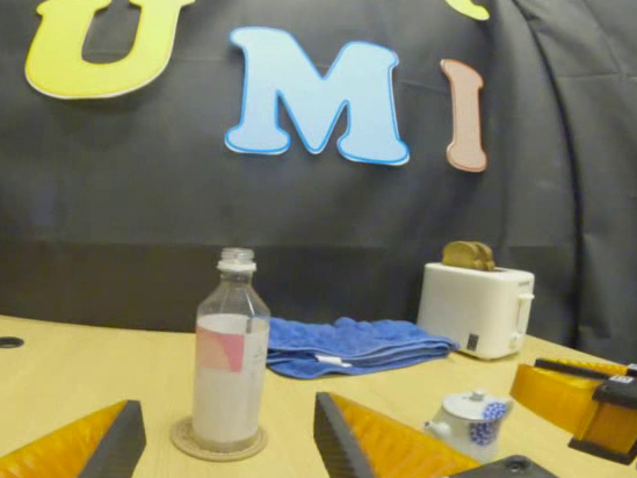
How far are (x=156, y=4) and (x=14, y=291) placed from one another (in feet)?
2.46

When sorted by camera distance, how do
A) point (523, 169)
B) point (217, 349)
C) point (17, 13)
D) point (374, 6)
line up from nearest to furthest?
point (217, 349) → point (17, 13) → point (374, 6) → point (523, 169)

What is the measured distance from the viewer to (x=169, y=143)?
61.6 centimetres

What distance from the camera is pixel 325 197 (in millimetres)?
716

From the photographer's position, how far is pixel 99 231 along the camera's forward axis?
567 millimetres

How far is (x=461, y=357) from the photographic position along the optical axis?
618 millimetres

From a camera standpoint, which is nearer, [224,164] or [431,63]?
[224,164]

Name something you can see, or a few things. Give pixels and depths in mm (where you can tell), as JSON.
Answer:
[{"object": "teapot", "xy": [470, 420], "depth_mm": 258}, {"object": "round coaster", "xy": [221, 453], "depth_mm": 278}, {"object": "clear water bottle", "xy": [230, 363]}]

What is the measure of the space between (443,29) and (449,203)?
0.56 meters

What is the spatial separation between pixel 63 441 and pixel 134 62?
2.429ft

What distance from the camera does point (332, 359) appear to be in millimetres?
533

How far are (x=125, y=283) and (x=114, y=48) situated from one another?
21.38 inches

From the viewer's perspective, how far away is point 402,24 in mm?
789

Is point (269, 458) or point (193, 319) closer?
point (269, 458)

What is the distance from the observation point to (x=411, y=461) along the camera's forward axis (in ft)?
0.31

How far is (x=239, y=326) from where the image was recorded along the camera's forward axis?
0.28 meters

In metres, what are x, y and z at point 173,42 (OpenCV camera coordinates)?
(-0.266, -0.461, 0.614)

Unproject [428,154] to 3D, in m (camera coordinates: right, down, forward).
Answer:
(0.258, -0.211, 0.800)
